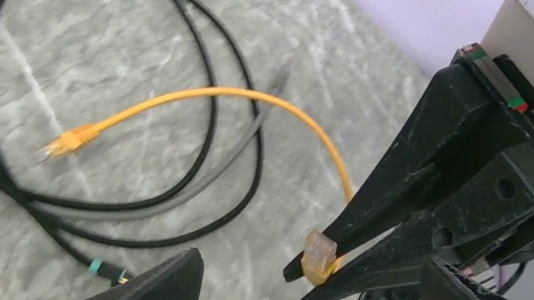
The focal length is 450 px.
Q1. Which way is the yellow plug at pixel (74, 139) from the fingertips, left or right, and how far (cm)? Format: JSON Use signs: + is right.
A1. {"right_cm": -16.7}

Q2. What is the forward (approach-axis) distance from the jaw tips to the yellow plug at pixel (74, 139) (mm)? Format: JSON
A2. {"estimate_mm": 143}

